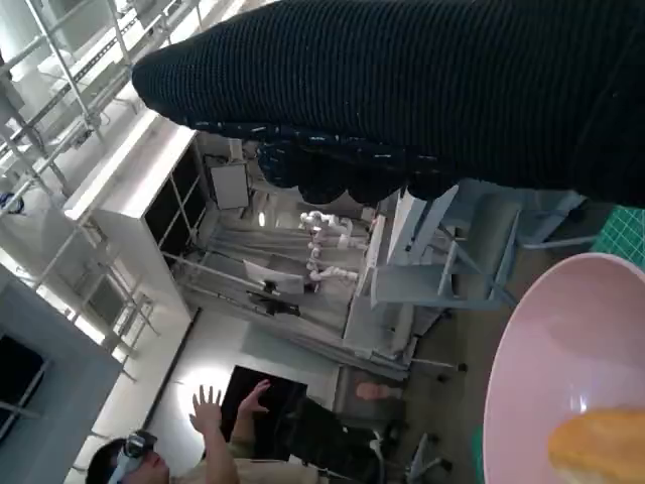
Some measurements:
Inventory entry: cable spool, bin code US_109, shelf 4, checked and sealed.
Q: Now determine: pixel x=200, y=245 or pixel x=574, y=290, which is farther from the camera? Tell me briefly.
A: pixel x=200, y=245
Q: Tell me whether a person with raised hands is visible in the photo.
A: Yes, there is.
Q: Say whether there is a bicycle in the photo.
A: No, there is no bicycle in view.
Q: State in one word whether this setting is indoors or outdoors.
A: Indoors
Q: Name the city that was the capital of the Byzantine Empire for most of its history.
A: Constantinople was the capital of the Byzantine Empire for most of its history.
Q: Which has the larger depth value, the bowl @ x=564, y=374 or pixel x=94, y=142? Answer in a sentence.
A: Pixel x=94, y=142, it's more distant.
Q: distance pixel x=574, y=290 and the bowl @ x=564, y=374
Tell me briefly.
A: About 7 cm apart.
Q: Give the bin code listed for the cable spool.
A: The bin code for the cable spool is US_109.
